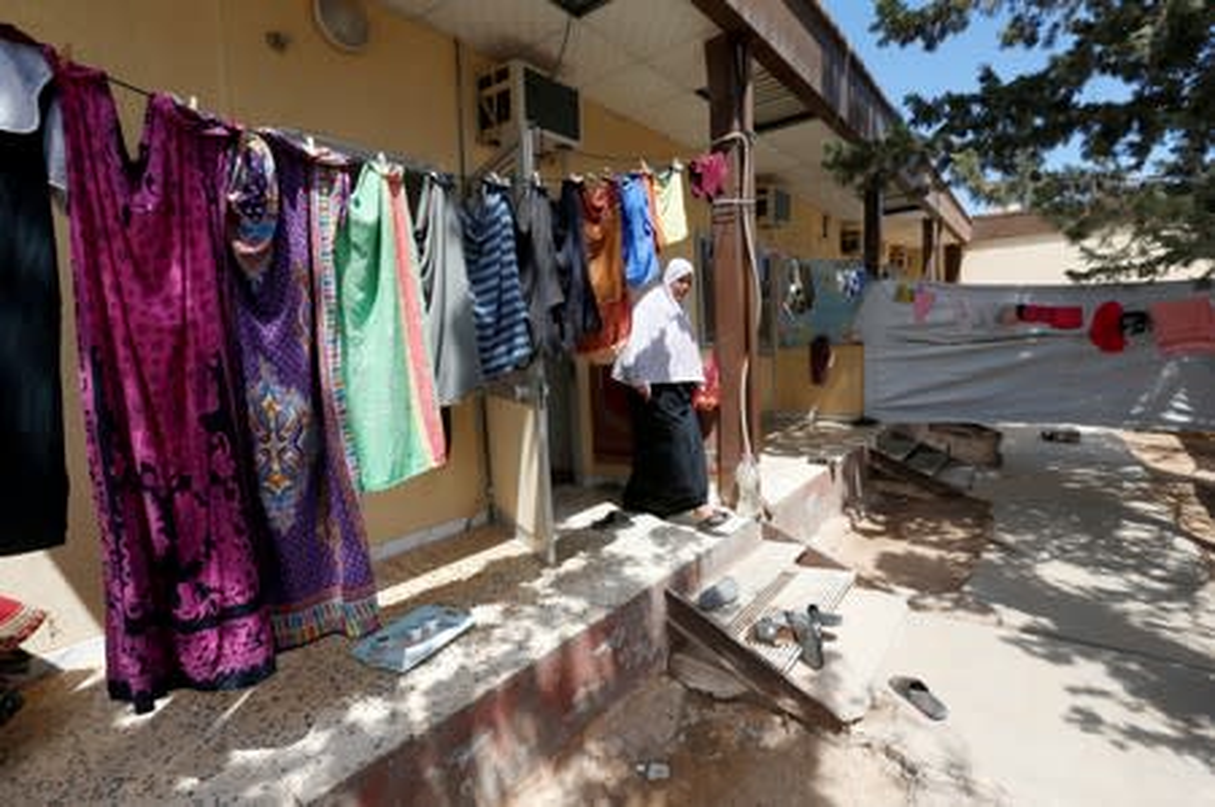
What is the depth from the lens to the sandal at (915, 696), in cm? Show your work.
Edges: (897, 676), (946, 717)
True size across the view ≈ 28.4 cm
Size in pixels = sqrt((946 - 897)^2 + (717 - 676)^2) = 64 px
Focal length ≈ 600 px
Distance from the camera = focal length * true size / size in pixels = 600 * 28.4 / 64 = 266.2 cm
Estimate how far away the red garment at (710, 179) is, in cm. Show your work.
Edges: (709, 152), (709, 201)
True size across the view ≈ 30.0 cm
Size in pixels = 201 - 152 = 49 px
Distance from the camera = focal length * true size / size in pixels = 600 * 30.0 / 49 = 367.3 cm
